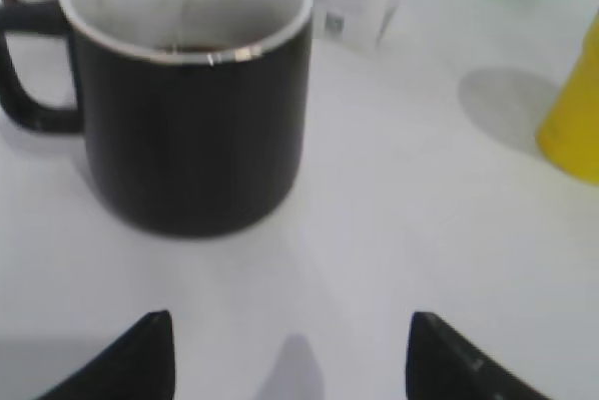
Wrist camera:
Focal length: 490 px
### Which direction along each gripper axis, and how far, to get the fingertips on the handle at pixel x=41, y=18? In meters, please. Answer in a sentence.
Go 0.081 meters left, 0.074 meters up and 0.073 meters forward.

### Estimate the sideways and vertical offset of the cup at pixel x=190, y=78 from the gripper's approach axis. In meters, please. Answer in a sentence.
The sideways and vertical offset from the gripper's axis to the cup at pixel x=190, y=78 is 0.028 meters left and 0.058 meters up.

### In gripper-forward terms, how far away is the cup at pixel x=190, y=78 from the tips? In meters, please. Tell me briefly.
The cup at pixel x=190, y=78: 0.046 meters.

